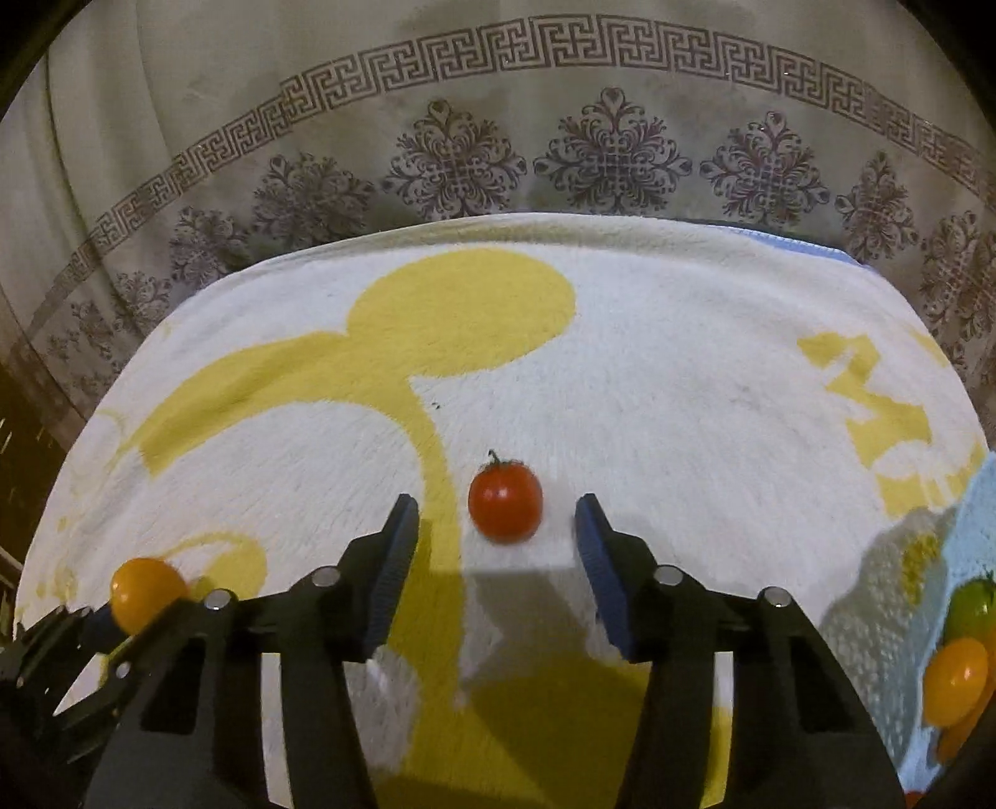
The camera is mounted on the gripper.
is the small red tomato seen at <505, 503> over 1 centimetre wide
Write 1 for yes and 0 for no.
1
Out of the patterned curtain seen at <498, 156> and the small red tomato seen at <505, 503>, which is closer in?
That's the small red tomato.
